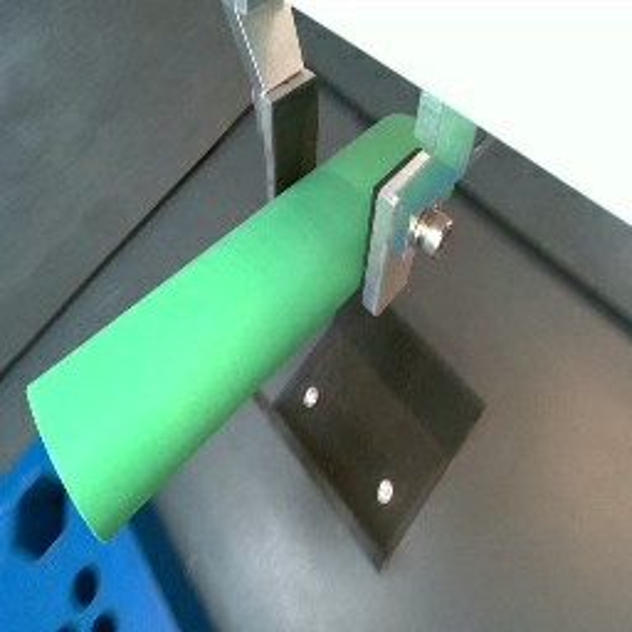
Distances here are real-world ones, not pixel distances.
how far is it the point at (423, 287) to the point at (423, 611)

Best guess: 18 cm.

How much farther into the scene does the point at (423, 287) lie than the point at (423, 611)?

7 cm farther.

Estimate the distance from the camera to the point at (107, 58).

Roughly 36 cm from the viewpoint.

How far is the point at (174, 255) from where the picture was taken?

Somewhere near 38 cm.

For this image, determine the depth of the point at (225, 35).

40 cm or so.

